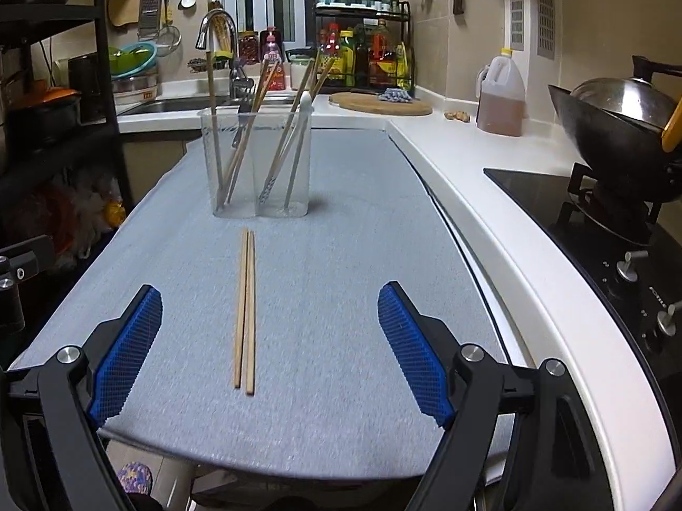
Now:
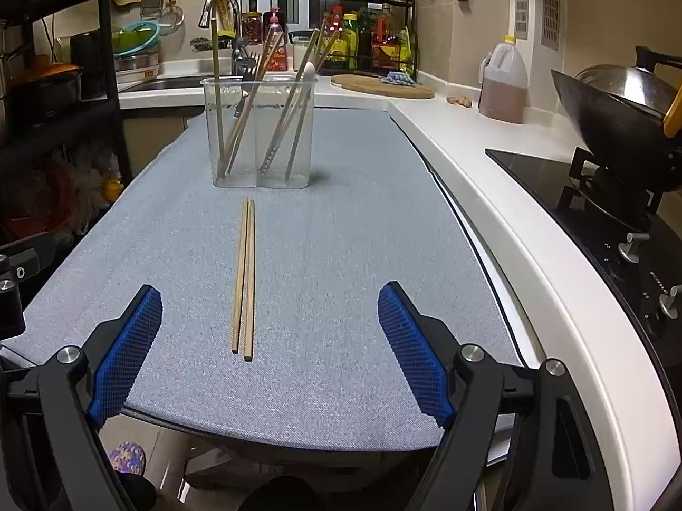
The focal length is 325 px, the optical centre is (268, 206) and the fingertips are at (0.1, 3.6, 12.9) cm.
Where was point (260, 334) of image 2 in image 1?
[261, 370]
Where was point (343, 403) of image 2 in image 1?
[341, 435]
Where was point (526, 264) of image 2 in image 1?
[524, 292]
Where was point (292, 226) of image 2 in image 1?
[291, 257]
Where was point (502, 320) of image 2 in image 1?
[500, 347]
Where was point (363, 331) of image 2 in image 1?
[361, 364]
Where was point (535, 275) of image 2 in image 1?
[532, 303]
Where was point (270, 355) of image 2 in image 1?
[271, 390]
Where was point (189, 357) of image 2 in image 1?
[193, 392]
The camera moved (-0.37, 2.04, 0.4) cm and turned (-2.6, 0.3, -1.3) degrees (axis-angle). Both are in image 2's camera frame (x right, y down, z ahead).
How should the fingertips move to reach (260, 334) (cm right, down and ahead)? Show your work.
In image 1: (261, 370)
Lens distortion: too large to triangulate
Estimated depth ≈ 24.7 cm
Right of the camera ≈ -0.7 cm
Down from the camera ≈ 10.4 cm
Offset = (right, down, depth) - fingertips = (-0.7, 10.4, 24.7) - (0.1, 3.6, 12.9) = (-0.8, 6.8, 11.8) cm
Between the fingers? no
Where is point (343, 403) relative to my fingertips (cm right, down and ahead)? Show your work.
In image 1: (341, 435)
Lens distortion: too large to triangulate
Estimated depth ≈ 18.9 cm
Right of the camera ≈ 5.1 cm
Down from the camera ≈ 13.6 cm
Offset = (right, down, depth) - fingertips = (5.1, 13.6, 18.9) - (0.1, 3.6, 12.9) = (5.0, 10.0, 6.0) cm
Between the fingers? no
